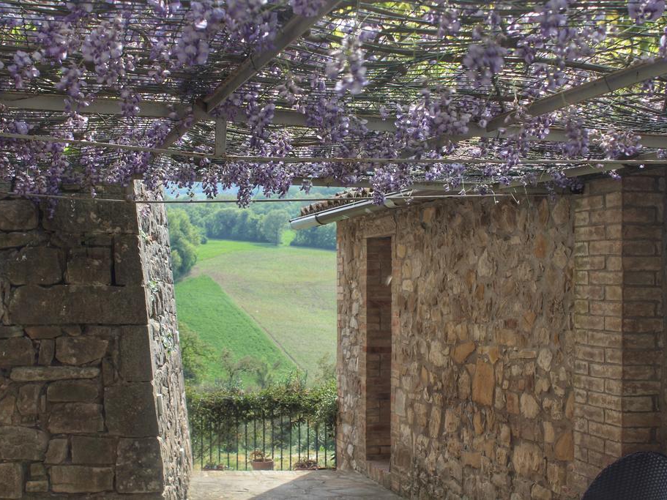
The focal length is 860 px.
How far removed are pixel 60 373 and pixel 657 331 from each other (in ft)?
10.5

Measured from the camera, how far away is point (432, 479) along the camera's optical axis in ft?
20.8

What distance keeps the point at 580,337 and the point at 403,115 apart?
2.19m

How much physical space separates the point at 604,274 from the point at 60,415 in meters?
3.05

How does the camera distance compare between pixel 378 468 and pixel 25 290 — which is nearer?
pixel 25 290

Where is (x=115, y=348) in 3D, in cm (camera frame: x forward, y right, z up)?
(487, -124, -56)

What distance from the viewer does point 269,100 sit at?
2.99m

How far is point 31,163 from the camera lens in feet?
13.3

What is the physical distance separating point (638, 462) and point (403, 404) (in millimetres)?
3141

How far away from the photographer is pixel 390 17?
2280 mm

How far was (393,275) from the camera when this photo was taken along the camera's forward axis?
23.9ft

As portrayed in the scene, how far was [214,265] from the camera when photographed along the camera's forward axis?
30350mm

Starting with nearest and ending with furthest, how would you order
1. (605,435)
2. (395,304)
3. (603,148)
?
(603,148)
(605,435)
(395,304)

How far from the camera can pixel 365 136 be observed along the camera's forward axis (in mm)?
3545

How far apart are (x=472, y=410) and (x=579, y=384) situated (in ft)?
4.52

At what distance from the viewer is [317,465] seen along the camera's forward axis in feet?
30.6

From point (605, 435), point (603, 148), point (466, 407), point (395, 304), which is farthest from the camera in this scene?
point (395, 304)

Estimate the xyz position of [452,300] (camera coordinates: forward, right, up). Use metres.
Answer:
(6.18, 0.85, -0.36)

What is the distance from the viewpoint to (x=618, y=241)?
13.8ft

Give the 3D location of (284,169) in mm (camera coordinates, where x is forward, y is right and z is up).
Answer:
(4316, -247, 405)

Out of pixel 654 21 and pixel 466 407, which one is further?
pixel 466 407

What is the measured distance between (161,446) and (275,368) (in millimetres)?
18893

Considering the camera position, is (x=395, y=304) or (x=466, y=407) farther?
(x=395, y=304)
